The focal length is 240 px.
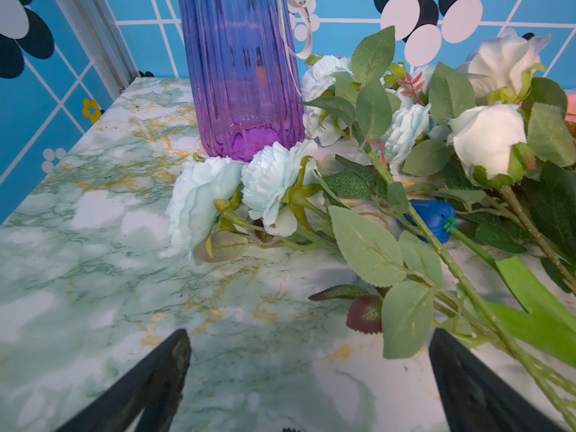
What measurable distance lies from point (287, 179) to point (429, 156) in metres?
0.140

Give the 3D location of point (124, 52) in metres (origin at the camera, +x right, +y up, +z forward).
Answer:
(-0.251, 0.239, 0.386)

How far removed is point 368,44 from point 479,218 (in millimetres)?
166

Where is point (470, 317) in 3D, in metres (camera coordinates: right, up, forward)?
(0.111, -0.057, 0.143)

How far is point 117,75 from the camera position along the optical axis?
386 millimetres

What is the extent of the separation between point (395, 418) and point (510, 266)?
11.4 centimetres

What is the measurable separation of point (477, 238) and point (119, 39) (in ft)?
1.710

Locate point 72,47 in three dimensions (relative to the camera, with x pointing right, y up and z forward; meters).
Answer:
(-0.282, 0.208, 0.332)

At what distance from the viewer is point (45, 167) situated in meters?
0.309

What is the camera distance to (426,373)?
15.0cm

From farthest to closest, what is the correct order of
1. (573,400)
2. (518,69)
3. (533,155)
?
(518,69)
(533,155)
(573,400)

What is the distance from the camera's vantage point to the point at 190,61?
19.6 cm

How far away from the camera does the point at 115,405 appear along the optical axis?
0.067 m

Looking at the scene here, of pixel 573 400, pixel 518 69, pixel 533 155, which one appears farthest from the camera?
pixel 518 69

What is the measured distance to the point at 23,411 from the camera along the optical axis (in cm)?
15.0

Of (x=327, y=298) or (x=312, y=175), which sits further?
(x=312, y=175)

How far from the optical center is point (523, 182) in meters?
0.171

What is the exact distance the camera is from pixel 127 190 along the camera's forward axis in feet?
0.791

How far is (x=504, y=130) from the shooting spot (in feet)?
0.525

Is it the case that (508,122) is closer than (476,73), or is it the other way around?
(508,122)

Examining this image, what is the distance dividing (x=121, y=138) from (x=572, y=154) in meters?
0.423

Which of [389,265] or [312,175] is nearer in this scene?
[389,265]

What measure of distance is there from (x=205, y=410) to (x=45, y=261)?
0.164 metres
